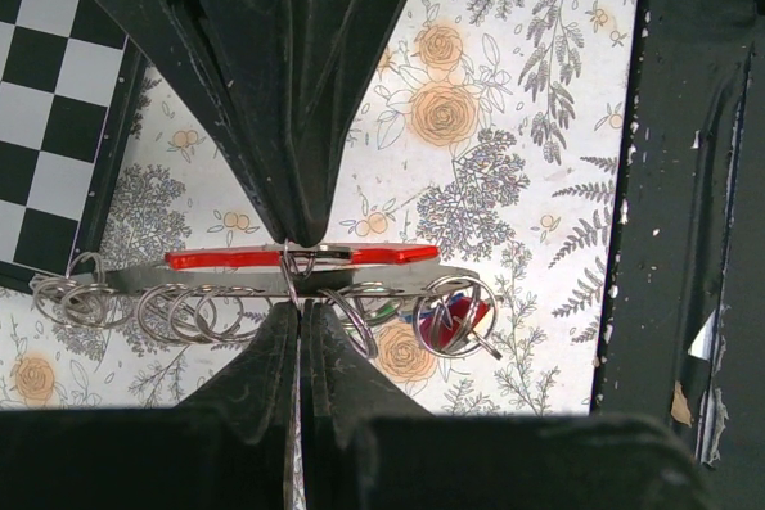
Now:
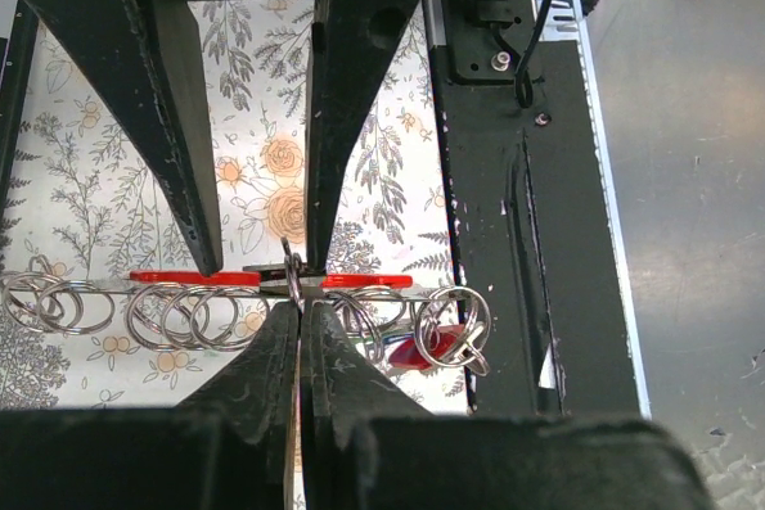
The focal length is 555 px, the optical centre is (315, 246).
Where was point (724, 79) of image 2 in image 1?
out of view
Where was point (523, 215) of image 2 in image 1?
[722, 152]
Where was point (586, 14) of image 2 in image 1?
out of view
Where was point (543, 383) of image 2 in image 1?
[694, 351]
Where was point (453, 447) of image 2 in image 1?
on the gripper
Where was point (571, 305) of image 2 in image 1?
[756, 270]
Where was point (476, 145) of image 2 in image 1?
[680, 58]
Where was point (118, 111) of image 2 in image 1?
moved
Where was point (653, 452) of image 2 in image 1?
on the gripper
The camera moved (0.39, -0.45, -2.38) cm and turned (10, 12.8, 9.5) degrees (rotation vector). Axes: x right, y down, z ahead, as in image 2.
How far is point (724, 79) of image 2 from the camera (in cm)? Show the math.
Same point in image 1: out of view, so can't triangulate
Depth: about 44.7 cm
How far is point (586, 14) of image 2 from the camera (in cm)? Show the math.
Same point in image 1: out of view, so can't triangulate
Depth: about 44.2 cm
